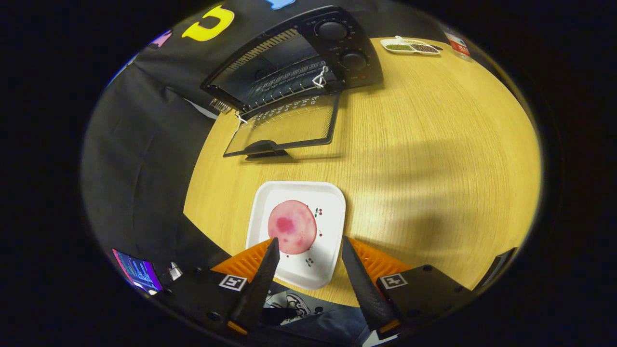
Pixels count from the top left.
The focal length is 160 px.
1. Distance of the white square plate seen at [329, 221] from the lens? Use cm. Roughly is fine.
18 cm.
2. Next: depth of the spot at [317, 90] minus depth of the wooden table seen at [424, 159]. Use cm. Roughly is fine.
7 cm.
3. Need the closer of the spot at [378, 214] and the spot at [339, 113] to the camera.
The spot at [378, 214].
4. Depth of the spot at [370, 116] from the viewer? Use cm. Roughly is fine.
20 cm.
5. What's the z-distance of the spot at [392, 206] from the camera? Use cm. Roughly is fine.
16 cm.
6. How far do you reckon the wooden table seen at [424, 159] is from the white square plate seen at [329, 221]? Use cm. Roughly is fine.
15 cm.
7. Estimate depth: the spot at [399, 200]. Use cm. Roughly is fine.
16 cm.
